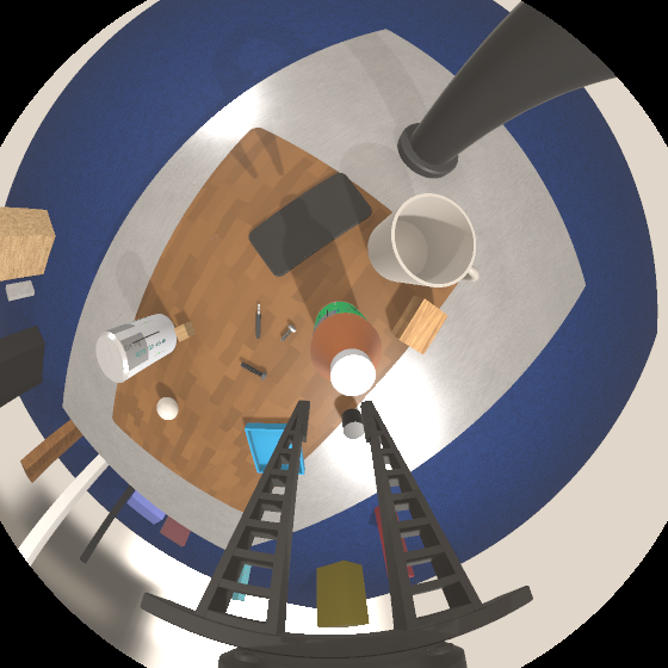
[INFO] the plug at pixel <258, 322> range from camera: 30.7 centimetres
[INFO] the block at pixel <419, 323> range from camera: 28.2 centimetres
[INFO] the mug at pixel <425, 243> range from camera: 29.0 centimetres
[INFO] the bolt at pixel <290, 329> range from camera: 30.5 centimetres
[INFO] the bottle at pixel <344, 336> range from camera: 17.9 centimetres
